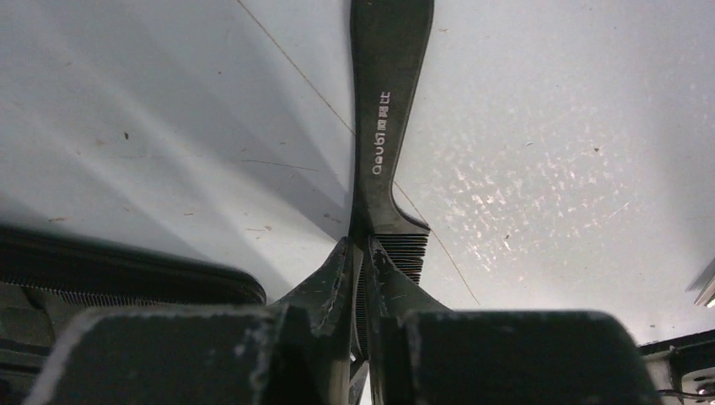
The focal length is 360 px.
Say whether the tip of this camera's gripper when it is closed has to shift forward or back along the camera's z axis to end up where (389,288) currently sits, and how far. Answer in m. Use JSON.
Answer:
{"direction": "back", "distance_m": 0.057}

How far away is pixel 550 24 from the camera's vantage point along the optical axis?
0.096 metres

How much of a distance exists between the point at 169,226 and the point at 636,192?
0.597 feet

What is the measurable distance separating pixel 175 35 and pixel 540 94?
10.6 centimetres

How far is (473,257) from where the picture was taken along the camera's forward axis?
0.523ft

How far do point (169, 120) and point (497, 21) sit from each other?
10.1cm

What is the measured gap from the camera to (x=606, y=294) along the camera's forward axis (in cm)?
17.7

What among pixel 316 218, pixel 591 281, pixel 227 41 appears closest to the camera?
pixel 227 41

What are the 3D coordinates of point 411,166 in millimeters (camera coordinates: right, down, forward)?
(18, -13, 127)

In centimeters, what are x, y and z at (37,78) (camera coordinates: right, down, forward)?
(-9.5, -3.7, 10.6)

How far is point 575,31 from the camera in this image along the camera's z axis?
9.7 centimetres

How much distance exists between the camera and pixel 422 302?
8.3 centimetres

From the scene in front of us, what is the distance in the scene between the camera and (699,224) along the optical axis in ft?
0.477

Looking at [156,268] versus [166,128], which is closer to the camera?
[166,128]

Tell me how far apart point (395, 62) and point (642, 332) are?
0.695 feet

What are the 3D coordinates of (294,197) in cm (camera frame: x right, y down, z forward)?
(-2.5, -0.3, 13.6)

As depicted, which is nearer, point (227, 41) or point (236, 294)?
point (227, 41)

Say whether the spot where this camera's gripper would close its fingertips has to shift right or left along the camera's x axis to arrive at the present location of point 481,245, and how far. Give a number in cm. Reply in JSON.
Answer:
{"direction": "right", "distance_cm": 5.2}

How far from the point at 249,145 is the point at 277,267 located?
65 millimetres

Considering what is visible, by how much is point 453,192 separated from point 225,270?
0.105 m

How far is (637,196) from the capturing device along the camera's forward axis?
0.445ft

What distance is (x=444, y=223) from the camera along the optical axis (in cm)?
14.5

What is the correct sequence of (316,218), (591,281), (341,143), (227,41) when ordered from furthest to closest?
(591,281)
(316,218)
(341,143)
(227,41)

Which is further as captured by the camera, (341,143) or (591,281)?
(591,281)

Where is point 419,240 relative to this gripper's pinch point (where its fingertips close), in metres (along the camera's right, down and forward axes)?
(0.025, -0.002, 0.001)

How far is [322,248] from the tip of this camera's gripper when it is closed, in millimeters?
17

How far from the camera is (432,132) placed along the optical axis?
0.387 ft
